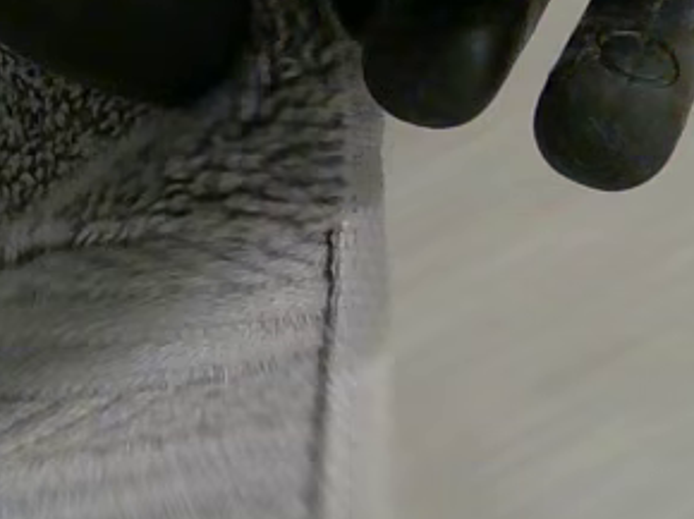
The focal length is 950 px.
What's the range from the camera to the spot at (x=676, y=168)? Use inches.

20.1

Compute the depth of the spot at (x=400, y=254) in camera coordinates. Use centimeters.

55.6

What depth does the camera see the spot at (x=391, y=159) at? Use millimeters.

557

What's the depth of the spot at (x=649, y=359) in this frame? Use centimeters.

51.4

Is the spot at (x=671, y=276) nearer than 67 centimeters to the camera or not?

yes

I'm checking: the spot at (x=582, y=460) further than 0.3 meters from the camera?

yes

